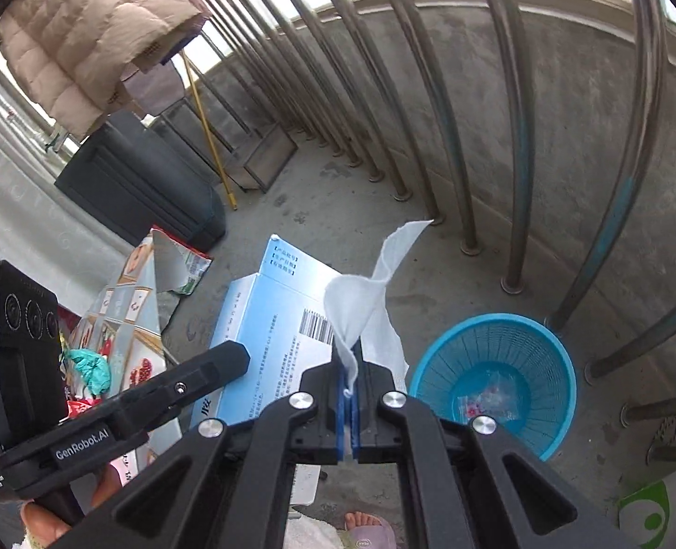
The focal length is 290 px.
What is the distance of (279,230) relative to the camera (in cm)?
108.2

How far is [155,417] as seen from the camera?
98 millimetres

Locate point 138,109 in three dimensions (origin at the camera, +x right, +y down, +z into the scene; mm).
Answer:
(-1002, -829, 997)

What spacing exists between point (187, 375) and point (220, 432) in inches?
2.93

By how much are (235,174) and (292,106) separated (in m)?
0.42

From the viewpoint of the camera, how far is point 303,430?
0.236ft

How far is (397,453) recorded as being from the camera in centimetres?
6.7

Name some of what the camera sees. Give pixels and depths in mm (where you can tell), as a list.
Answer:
- basket (494,376): 499 mm
- tissue (364,302)

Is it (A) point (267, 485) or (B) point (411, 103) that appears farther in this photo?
(B) point (411, 103)

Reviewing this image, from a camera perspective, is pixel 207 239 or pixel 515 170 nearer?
pixel 515 170

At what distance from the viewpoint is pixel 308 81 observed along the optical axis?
0.78 m

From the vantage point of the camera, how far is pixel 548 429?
0.943 ft

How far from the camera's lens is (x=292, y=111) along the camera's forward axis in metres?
1.27

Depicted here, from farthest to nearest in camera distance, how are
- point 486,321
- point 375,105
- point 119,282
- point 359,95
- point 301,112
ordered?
1. point 301,112
2. point 375,105
3. point 359,95
4. point 119,282
5. point 486,321

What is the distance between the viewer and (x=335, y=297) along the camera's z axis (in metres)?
0.11

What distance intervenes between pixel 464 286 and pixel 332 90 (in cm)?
64.4

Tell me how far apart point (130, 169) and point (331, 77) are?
2.641 feet

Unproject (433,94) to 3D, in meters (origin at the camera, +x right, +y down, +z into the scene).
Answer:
(0.143, -0.270, 0.349)
